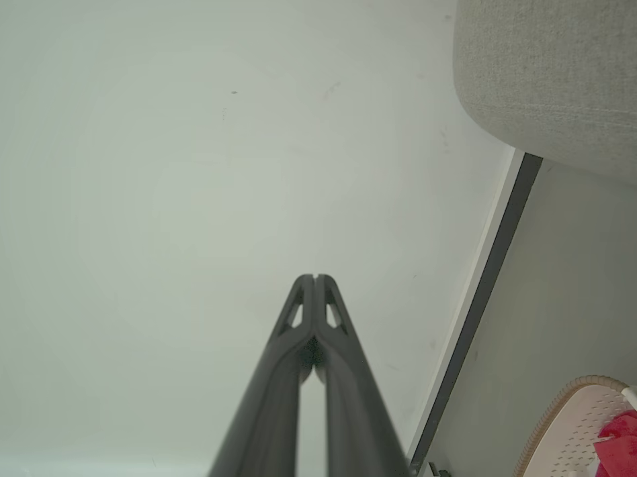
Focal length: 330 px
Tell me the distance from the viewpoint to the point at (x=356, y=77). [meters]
0.575

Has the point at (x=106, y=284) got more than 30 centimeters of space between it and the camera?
yes

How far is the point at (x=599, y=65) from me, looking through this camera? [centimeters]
18.0

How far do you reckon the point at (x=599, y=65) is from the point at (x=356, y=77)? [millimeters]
443

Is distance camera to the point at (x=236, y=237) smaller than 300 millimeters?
no

